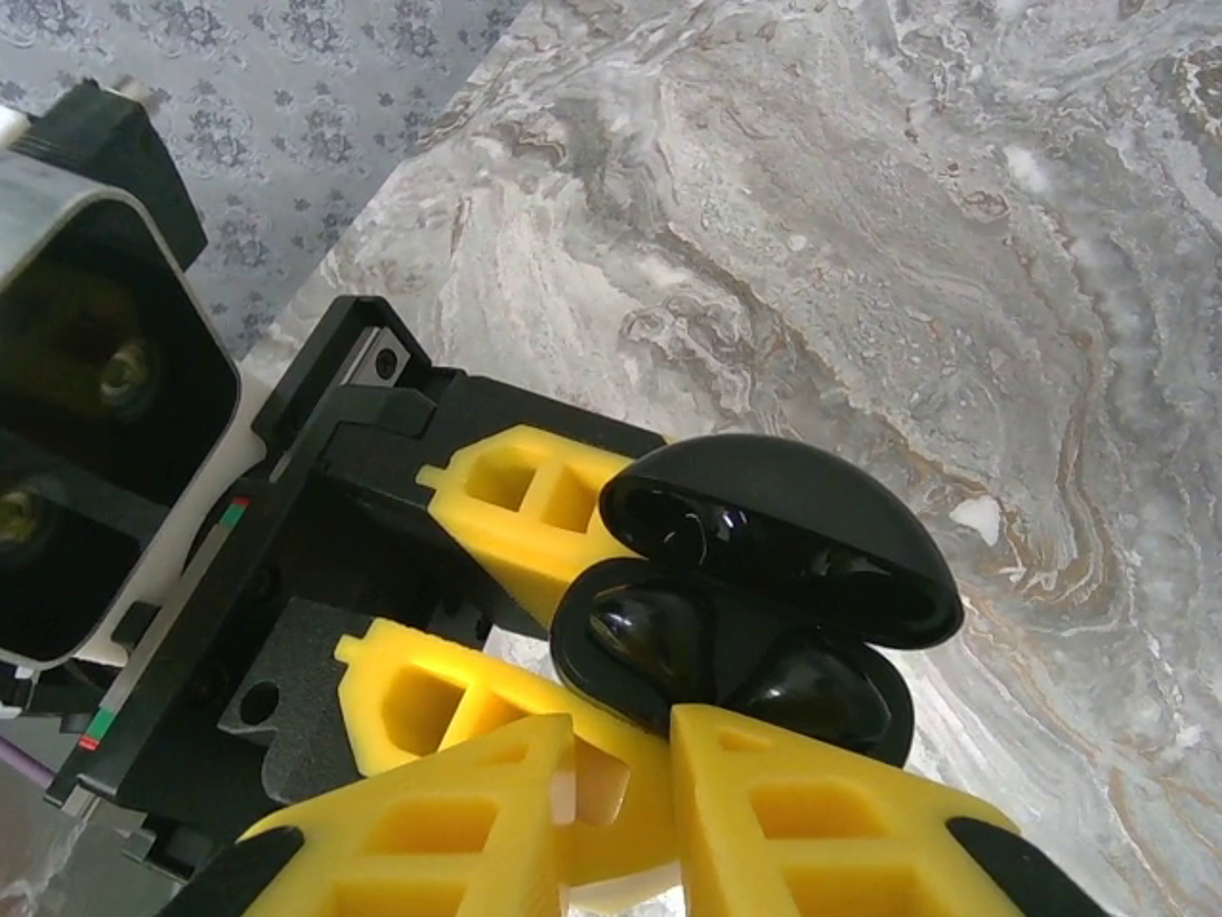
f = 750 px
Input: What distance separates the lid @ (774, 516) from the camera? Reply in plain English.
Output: Seen from the camera, the lid @ (774, 516) lies at a depth of 0.089m.
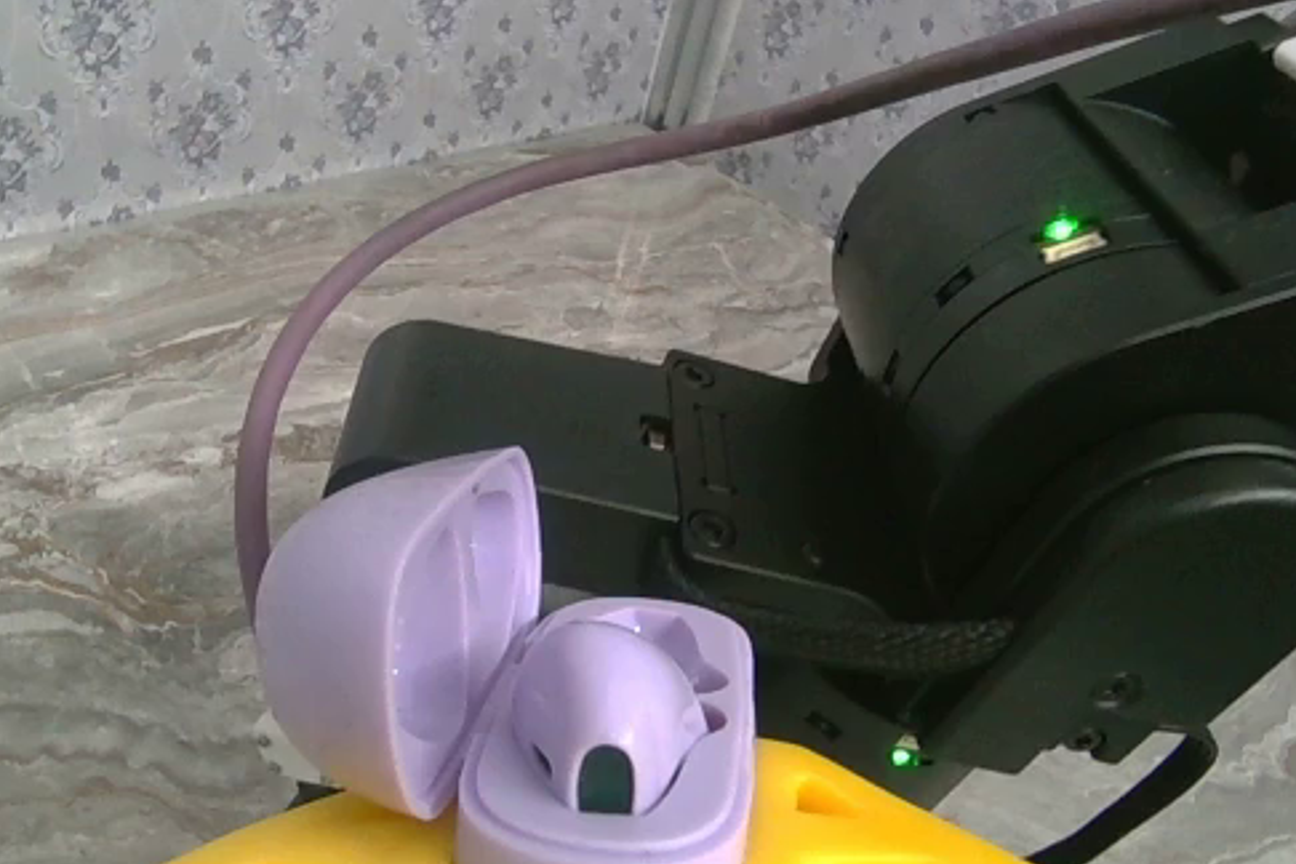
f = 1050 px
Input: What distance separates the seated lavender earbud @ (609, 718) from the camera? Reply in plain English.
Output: Seen from the camera, the seated lavender earbud @ (609, 718) lies at a depth of 0.068m.
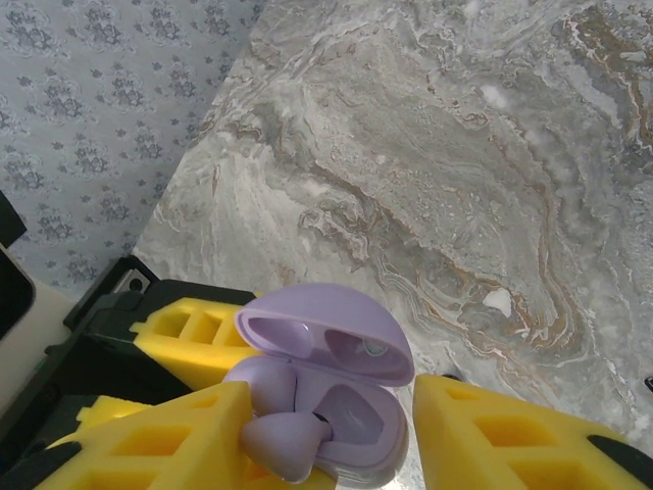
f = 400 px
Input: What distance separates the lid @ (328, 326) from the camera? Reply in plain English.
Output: Seen from the camera, the lid @ (328, 326) lies at a depth of 0.092m.
